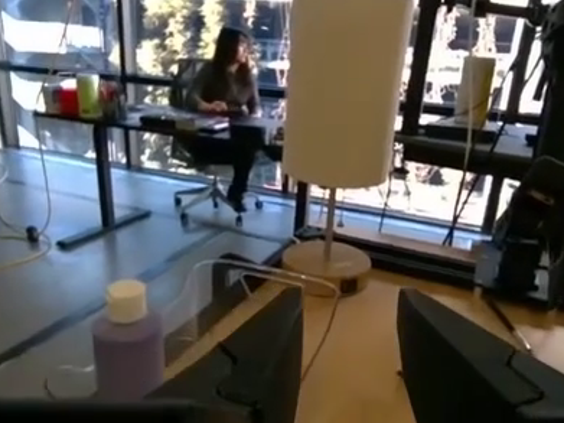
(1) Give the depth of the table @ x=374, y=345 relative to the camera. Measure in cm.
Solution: 57.3
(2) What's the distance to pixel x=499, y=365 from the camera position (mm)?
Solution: 66
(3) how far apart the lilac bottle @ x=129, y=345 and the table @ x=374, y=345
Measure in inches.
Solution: 13.2
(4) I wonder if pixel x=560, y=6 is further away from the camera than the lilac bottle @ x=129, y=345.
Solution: Yes
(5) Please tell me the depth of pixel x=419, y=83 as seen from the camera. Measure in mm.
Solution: 1205
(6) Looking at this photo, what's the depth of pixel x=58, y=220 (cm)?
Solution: 318.5
